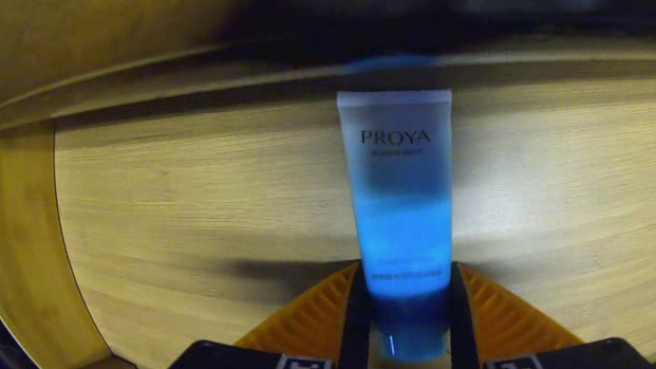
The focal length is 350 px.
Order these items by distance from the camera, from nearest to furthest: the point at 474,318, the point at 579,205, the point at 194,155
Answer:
the point at 474,318, the point at 579,205, the point at 194,155

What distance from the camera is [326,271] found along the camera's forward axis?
15.0 cm

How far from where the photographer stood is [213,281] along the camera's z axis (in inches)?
6.54

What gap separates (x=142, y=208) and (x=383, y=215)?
0.432 ft

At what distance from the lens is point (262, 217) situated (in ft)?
0.491

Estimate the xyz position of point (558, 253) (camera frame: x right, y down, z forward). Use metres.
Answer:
(0.098, 0.039, 0.126)

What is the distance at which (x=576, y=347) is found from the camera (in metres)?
0.062

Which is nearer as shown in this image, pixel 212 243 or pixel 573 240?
pixel 573 240

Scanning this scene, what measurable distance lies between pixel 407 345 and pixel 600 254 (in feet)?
0.328

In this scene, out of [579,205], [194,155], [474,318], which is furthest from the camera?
[194,155]

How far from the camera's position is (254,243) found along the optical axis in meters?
0.154

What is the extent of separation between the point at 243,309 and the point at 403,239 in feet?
0.340

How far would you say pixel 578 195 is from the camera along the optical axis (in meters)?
0.118

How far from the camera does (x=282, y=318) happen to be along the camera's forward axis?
108 millimetres

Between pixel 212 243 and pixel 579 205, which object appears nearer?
pixel 579 205

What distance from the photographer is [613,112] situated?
106mm

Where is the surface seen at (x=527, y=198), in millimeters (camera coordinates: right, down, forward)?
(79, 9, 123)

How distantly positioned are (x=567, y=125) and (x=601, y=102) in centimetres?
2.1

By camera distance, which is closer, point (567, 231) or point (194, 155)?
point (567, 231)

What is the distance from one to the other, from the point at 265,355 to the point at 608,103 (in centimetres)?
16.2

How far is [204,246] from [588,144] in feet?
0.598

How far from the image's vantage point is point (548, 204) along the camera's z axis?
0.400 feet

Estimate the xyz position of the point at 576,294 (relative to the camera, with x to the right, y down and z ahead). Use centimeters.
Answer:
(11.3, 6.7, 12.8)
